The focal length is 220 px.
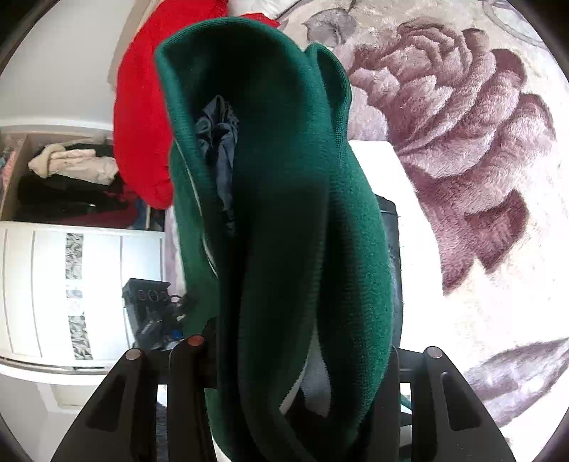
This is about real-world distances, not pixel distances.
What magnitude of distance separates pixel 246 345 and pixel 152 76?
2.857 ft

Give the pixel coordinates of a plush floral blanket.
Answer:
[462, 124]

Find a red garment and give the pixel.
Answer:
(142, 124)

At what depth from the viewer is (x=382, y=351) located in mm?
54

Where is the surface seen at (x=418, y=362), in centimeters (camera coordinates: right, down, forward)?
(5.4, 4.9, 6.5)

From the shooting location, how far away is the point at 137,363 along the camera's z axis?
0.056 m

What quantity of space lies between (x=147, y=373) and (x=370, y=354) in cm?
7.7

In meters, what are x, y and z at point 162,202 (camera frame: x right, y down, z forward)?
(-0.493, -0.154, 0.782)

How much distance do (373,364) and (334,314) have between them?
2.1 cm

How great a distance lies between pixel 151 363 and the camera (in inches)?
2.48

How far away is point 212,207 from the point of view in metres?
0.074

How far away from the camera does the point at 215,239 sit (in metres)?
0.074

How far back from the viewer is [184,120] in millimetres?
71

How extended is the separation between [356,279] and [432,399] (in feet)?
0.162

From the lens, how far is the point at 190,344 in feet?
0.232

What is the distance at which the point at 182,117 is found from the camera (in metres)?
0.070
